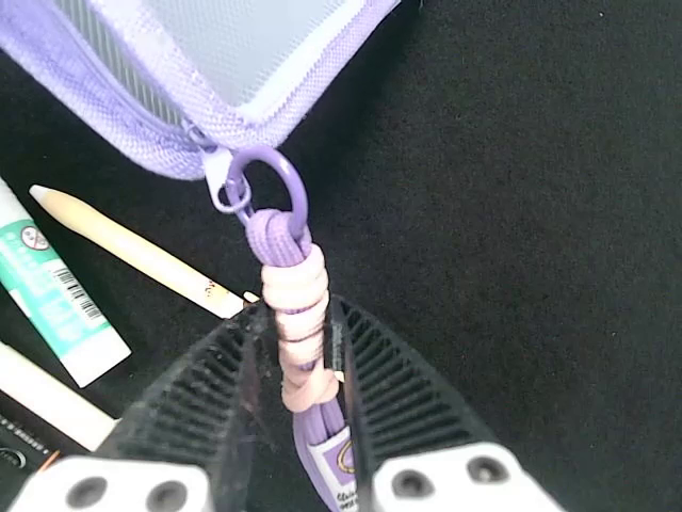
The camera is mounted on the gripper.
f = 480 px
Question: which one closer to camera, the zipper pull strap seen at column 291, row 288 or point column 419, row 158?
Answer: The zipper pull strap seen at column 291, row 288 is closest.

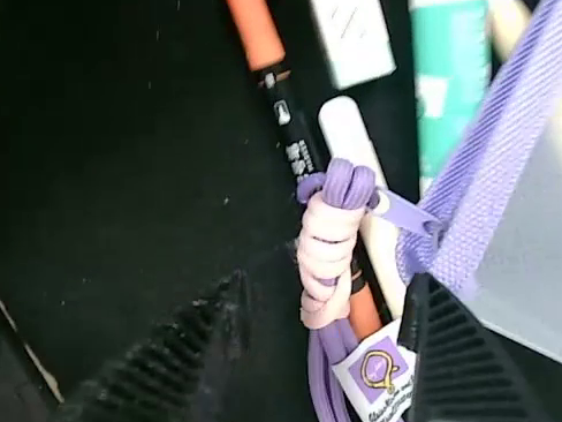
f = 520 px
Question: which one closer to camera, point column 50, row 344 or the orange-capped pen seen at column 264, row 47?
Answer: The orange-capped pen seen at column 264, row 47 is closest.

